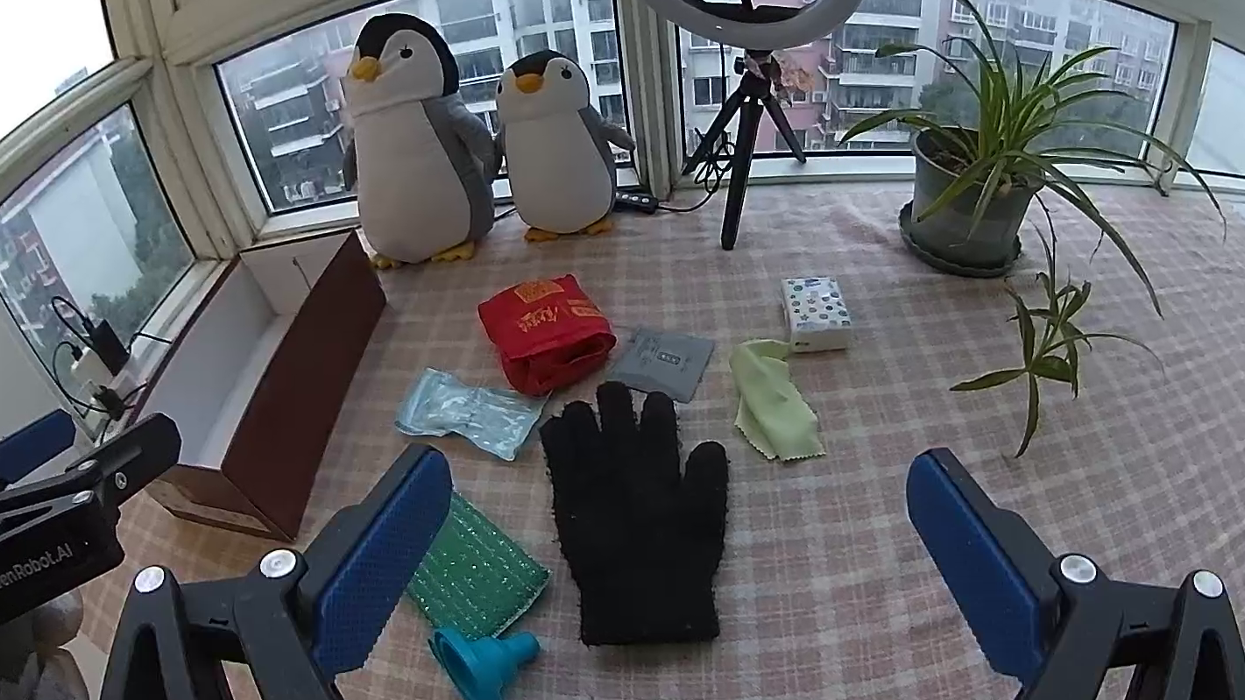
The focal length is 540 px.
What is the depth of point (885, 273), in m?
0.543
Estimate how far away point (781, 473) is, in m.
0.376
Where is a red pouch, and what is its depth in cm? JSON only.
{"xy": [545, 327], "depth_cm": 44.8}
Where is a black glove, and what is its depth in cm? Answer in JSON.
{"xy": [638, 533], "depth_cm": 32.4}
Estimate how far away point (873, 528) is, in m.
0.331
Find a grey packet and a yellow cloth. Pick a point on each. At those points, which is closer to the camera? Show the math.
Grey packet: at (657, 363), depth ≈ 46.1 cm
Yellow cloth: at (774, 418), depth ≈ 40.2 cm
Comparison: 40.2 < 46.1
Answer: yellow cloth
